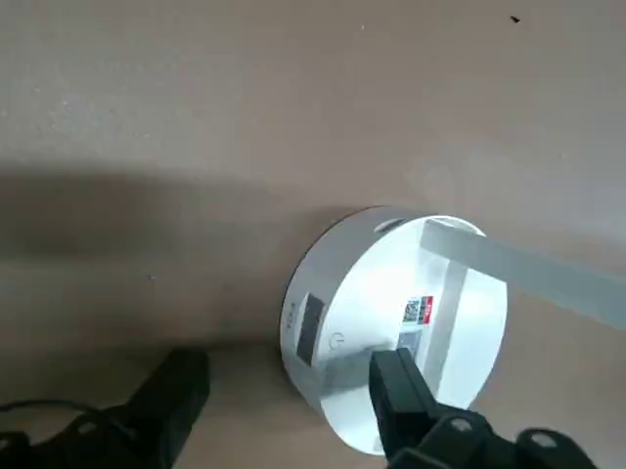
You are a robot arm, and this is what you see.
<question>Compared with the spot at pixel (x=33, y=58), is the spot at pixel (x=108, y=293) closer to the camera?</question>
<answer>no</answer>
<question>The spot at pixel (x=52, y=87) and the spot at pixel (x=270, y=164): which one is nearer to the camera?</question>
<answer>the spot at pixel (x=52, y=87)</answer>
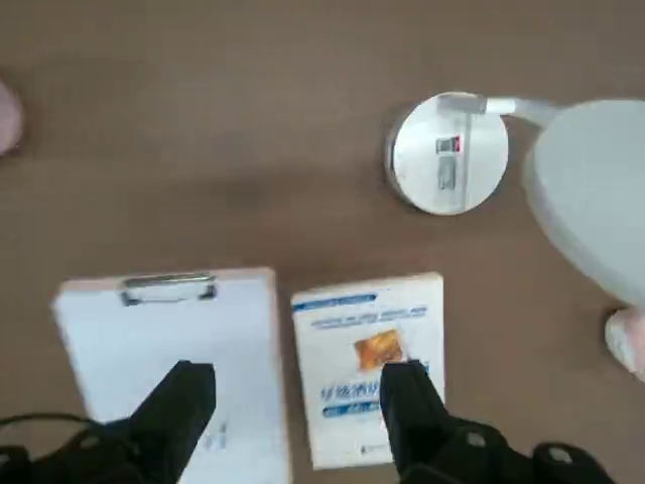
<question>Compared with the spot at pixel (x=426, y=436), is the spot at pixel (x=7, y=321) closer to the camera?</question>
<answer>no</answer>
